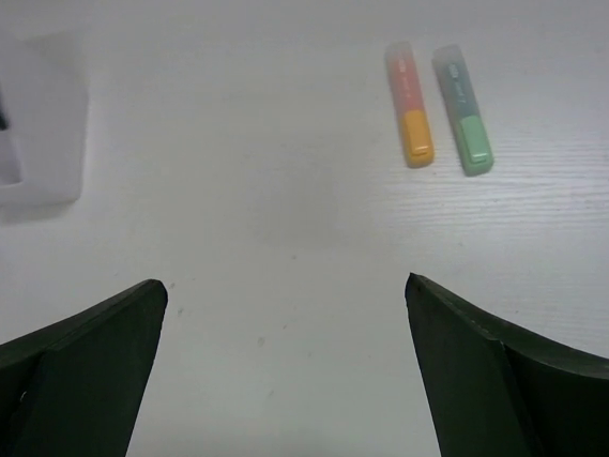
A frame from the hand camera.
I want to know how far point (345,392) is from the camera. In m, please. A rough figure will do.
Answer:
0.35 meters from the camera.
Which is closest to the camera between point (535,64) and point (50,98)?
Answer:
Should be point (535,64).
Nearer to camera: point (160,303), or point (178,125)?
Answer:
That's point (160,303).
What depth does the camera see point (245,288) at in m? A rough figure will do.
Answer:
About 0.40 meters.
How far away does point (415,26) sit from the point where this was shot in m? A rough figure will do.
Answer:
0.40 meters from the camera.
